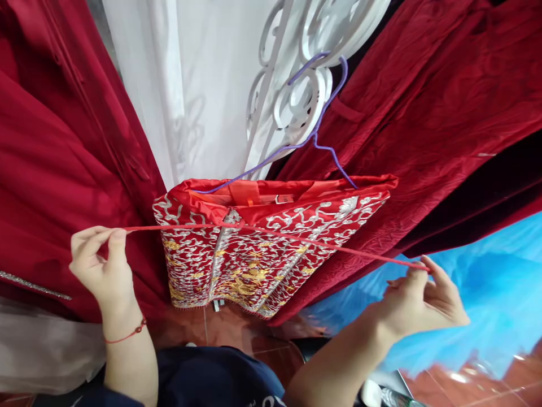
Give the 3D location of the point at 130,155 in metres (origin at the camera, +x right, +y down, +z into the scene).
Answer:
(-0.259, -0.121, 0.277)

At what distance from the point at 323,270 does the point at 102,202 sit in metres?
0.58

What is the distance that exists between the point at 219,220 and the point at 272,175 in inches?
16.60

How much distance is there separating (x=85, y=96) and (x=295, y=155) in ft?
1.52

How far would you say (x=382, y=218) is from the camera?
0.43m

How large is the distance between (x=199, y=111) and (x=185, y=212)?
0.44 m

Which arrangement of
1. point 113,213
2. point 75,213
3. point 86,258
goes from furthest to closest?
1. point 113,213
2. point 75,213
3. point 86,258

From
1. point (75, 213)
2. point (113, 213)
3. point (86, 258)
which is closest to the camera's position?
point (86, 258)

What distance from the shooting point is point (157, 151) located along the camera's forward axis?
0.49 metres

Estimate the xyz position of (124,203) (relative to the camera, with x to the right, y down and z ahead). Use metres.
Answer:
(-0.285, -0.001, 0.288)

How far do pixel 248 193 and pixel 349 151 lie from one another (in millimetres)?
219

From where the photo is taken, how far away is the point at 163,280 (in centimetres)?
55.6

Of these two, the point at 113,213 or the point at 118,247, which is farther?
the point at 113,213

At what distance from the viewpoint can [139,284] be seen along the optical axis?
554 mm

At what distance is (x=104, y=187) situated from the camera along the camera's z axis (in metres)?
0.23

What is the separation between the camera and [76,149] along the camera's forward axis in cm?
16.8

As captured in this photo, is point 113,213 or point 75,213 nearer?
point 75,213

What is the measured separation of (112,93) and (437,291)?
58.0cm

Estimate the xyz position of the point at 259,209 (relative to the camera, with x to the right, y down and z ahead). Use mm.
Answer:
(-18, 11, 244)

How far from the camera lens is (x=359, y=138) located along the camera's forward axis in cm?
35.9

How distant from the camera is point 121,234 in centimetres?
17.6

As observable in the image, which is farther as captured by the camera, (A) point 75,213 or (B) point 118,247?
(A) point 75,213

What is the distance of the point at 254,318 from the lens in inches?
46.30
